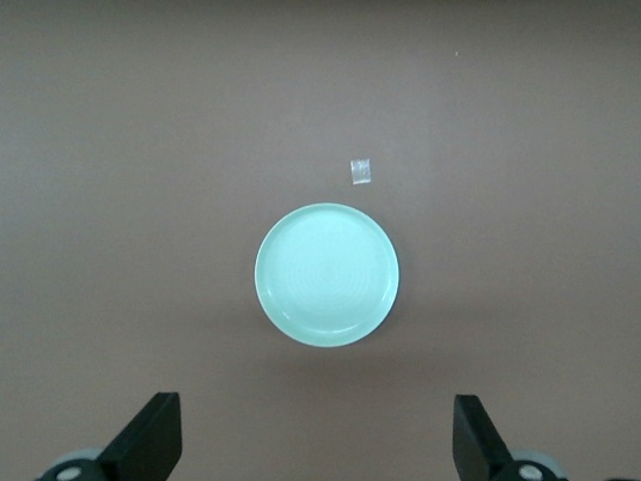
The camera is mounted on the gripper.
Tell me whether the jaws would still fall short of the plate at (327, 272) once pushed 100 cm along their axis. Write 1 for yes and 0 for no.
0

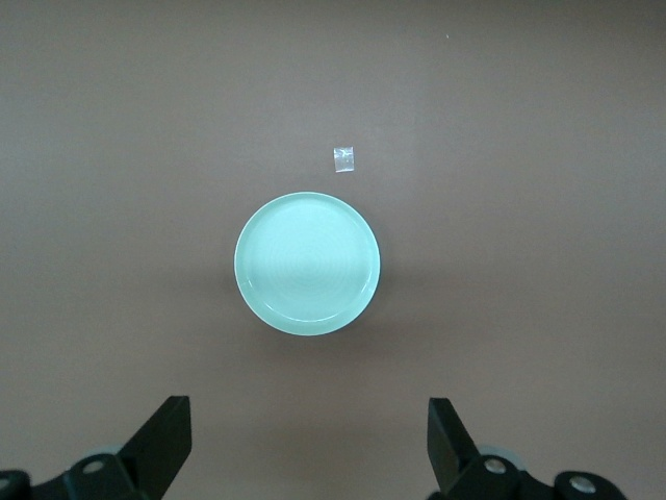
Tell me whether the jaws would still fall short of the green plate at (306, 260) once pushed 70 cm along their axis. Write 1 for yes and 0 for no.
0

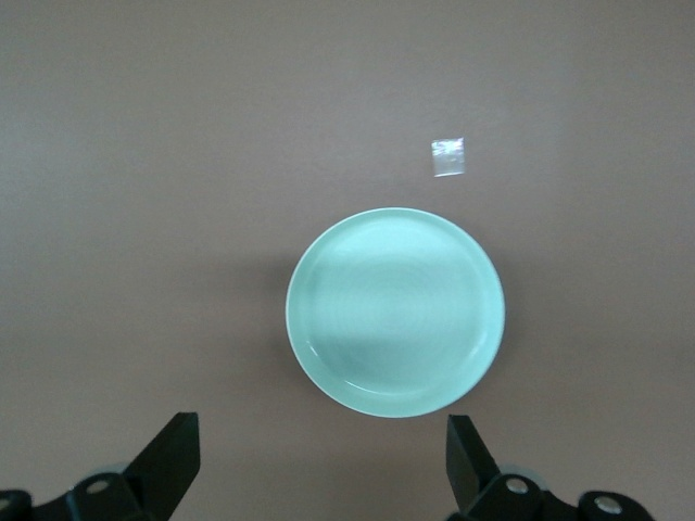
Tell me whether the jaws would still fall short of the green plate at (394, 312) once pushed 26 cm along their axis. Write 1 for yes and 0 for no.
0

